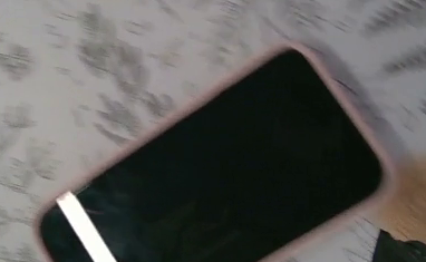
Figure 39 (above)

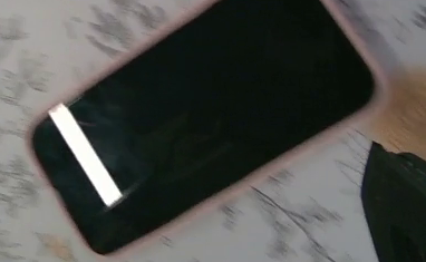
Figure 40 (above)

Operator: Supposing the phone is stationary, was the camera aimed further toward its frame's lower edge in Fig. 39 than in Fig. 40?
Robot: No.
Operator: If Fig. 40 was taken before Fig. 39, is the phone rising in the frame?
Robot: No.
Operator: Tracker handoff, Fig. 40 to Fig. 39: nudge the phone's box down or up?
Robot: Down.
